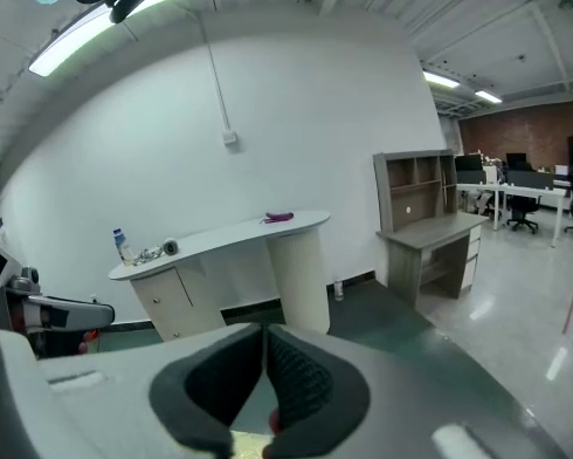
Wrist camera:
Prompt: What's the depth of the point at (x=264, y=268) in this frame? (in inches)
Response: 51 inches or so.

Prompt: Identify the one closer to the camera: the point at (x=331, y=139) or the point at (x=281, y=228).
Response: The point at (x=281, y=228) is in front.

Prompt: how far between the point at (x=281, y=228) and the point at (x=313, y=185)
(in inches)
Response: 25 inches

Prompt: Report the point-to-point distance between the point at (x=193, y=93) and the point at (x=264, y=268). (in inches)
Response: They're about 55 inches apart.

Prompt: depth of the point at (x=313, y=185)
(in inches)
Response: That's 49 inches.

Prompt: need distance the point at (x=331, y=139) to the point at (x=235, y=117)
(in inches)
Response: 27 inches

